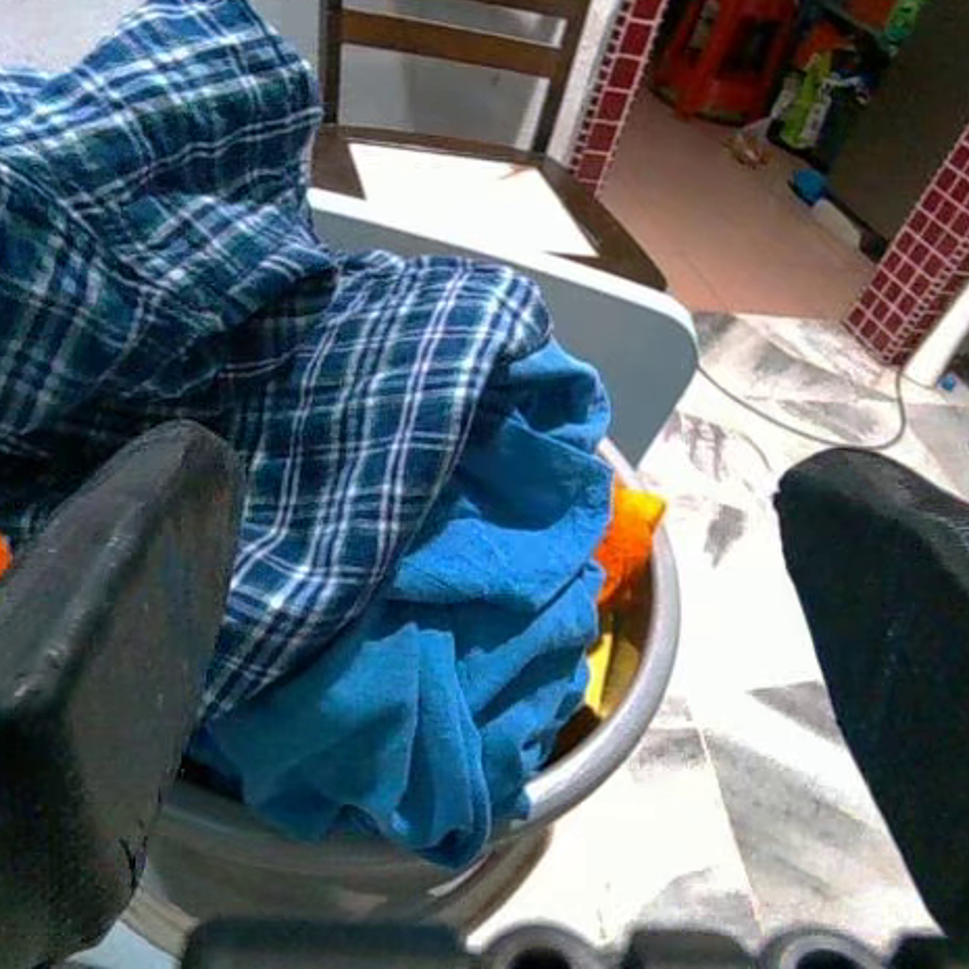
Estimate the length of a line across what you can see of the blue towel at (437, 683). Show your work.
True size ≈ 16.9 cm
Endpoints: (306, 838), (610, 481)
Size in pixels = √((610 − 306)² + (838 − 481)²) = 469 px
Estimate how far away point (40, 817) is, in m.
0.062
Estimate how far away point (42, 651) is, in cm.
6.1
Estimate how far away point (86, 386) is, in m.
0.232
